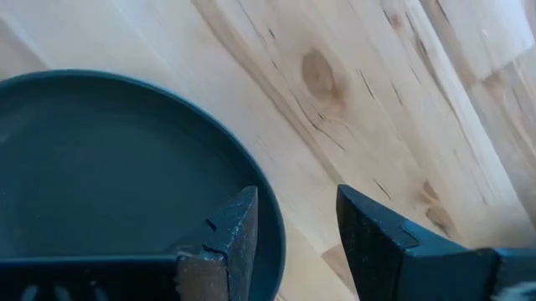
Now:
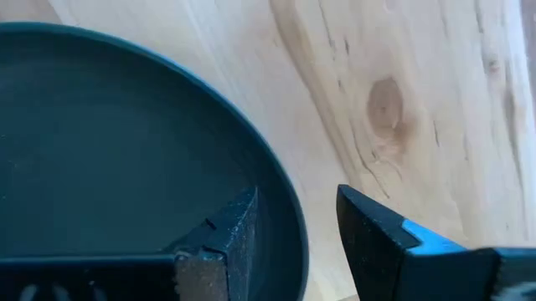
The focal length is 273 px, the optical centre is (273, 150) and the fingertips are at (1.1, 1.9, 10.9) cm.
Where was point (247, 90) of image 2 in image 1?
[201, 87]
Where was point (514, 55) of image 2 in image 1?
[411, 7]
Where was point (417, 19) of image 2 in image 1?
out of view
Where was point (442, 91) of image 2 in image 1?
[361, 51]
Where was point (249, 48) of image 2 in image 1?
[194, 52]
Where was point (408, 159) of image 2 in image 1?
[351, 114]
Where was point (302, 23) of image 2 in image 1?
[230, 22]
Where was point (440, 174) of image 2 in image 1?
[382, 120]
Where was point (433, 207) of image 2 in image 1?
[385, 150]
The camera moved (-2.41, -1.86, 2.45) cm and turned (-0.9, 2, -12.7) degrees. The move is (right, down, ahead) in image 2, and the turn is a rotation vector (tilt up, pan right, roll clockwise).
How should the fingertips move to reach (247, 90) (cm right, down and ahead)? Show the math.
Match in image 1: (201, 87)
Lens distortion: small
Corrected for the turn = (201, 87) rotated by (0.9, -2, 12.7) degrees = (207, 66)
Disparity in x = 207 − 247 = -40 px
Pixels from centre = 207 − 273 = -66 px
Depth = (focal length × move right − pixels from centre × move ahead) / disparity = (273 × (-2.41) − (-66) × 2.45) / (-40) = (-657.93 − (-161.7)) / (-40) = -496.23 / (-40) = 12.4 cm
Right of the camera = (x − centre x) × depth / focal length = (247 − 273) × 12.4 / 273 = -1.2 cm
Down from the camera = (y − centre y) × depth / focal length = (90 − 150) × 12.4 / 273 = -2.7 cm
Offset = (right, down, depth) − fingertips = (-1.2, -2.7, 12.4) − (1.1, 1.9, 10.9) = (-2.3, -4.6, 1.5) cm
Between the fingers? no
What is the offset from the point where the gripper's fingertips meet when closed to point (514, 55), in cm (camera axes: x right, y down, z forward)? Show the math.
Match in image 1: (411, 7)
Lens distortion: small
Corrected for the turn = (411, 7) rotated by (0.9, -2, 12.7) degrees = (428, 37)
Disparity in x = 428 − 514 = -86 px
Pixels from centre = 428 − 273 = 155 px
Depth = (focal length × move right − pixels from centre × move ahead) / disparity = (273 × (-2.41) − 155 × 2.45) / (-86) = (-657.93 − 379.75) / (-86) = -1037.68 / (-86) = 12.1 cm
Right of the camera ≈ 10.9 cm
Down from the camera ≈ -4.3 cm
Offset = (right, down, depth) − fingertips = (10.9, -4.3, 12.1) − (1.1, 1.9, 10.9) = (9.8, -6.2, 1.2) cm
Between the fingers? no
